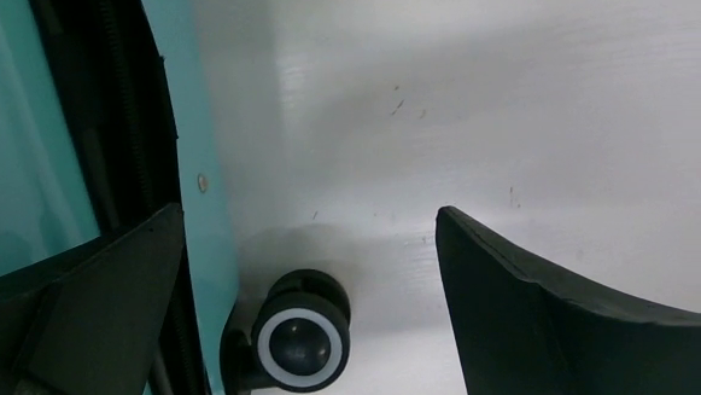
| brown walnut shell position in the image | no brown walnut shell in view |
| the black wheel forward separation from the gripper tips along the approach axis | 6mm |
